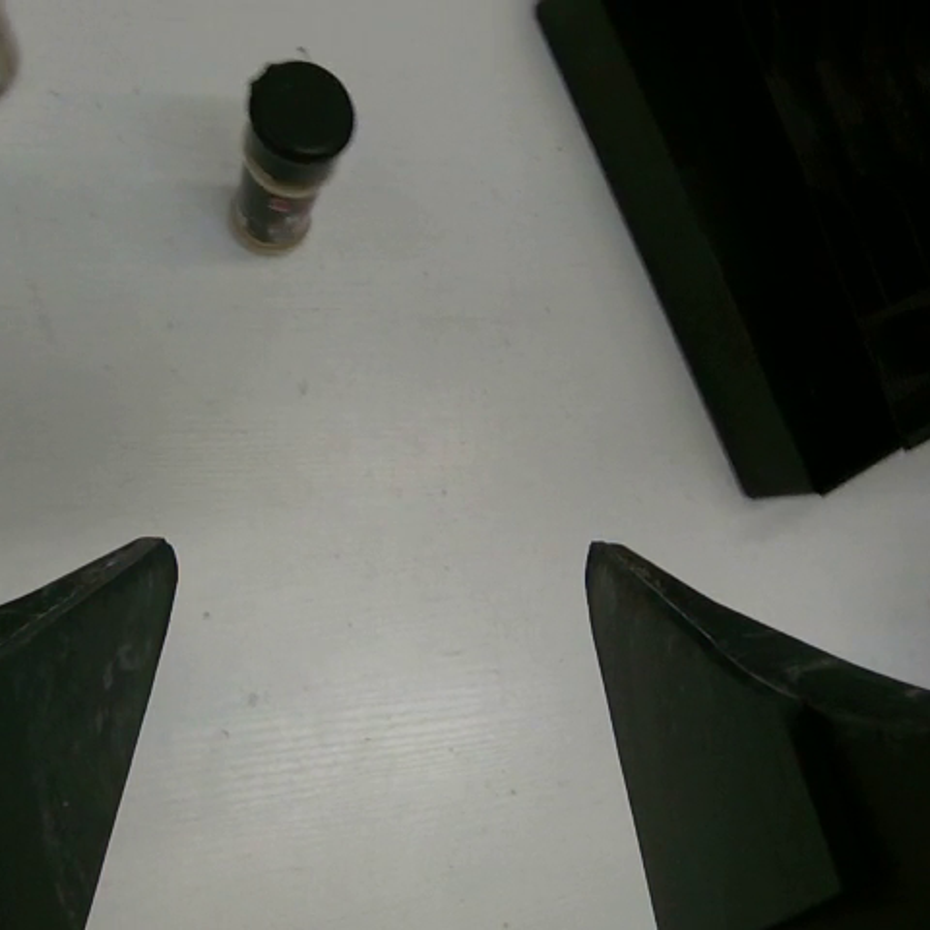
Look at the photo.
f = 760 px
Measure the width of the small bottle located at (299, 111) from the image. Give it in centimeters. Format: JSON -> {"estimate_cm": 3.6}
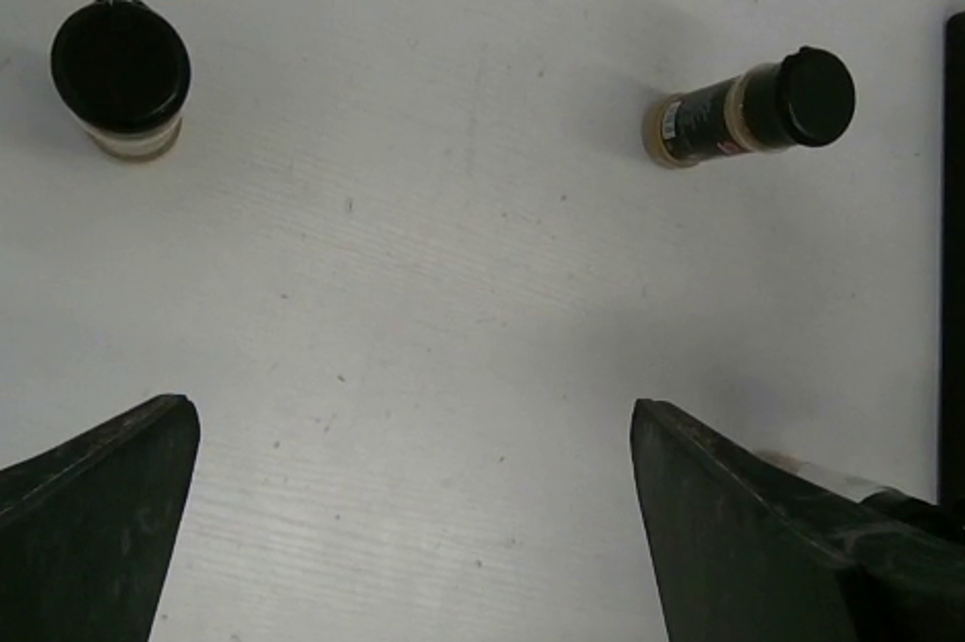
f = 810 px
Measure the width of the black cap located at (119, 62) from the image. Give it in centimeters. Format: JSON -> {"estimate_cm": 4.0}
